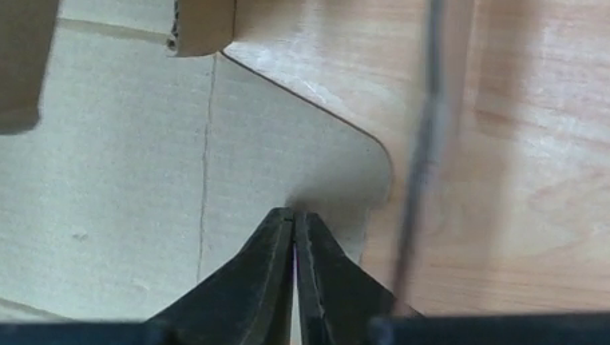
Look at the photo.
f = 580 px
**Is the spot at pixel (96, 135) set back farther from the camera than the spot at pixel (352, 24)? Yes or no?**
yes

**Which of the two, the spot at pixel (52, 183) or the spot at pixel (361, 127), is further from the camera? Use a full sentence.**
Comparing how far the spot at pixel (52, 183) and the spot at pixel (361, 127) are from the camera, the farther is the spot at pixel (52, 183).

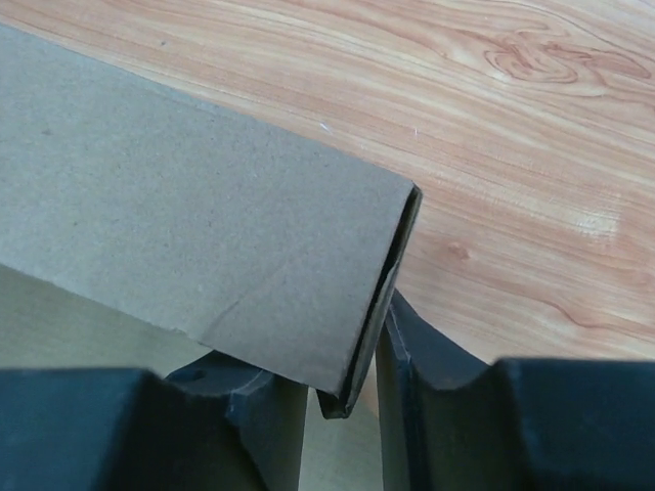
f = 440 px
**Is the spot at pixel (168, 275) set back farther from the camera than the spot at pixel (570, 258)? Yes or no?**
no

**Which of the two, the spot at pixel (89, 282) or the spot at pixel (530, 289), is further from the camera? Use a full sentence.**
Comparing how far the spot at pixel (89, 282) and the spot at pixel (530, 289) are from the camera, the farther is the spot at pixel (530, 289).

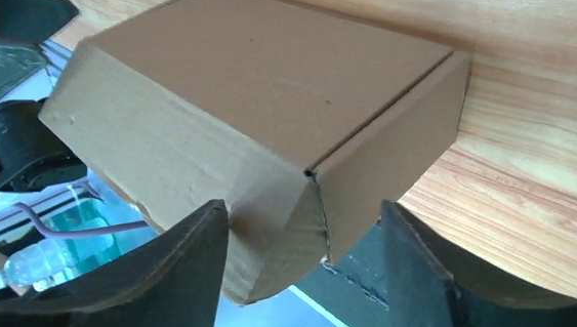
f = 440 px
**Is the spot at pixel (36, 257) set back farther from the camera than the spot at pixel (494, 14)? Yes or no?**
yes

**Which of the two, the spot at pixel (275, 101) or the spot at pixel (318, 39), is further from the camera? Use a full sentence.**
Comparing how far the spot at pixel (275, 101) and the spot at pixel (318, 39) are from the camera, the farther is the spot at pixel (318, 39).

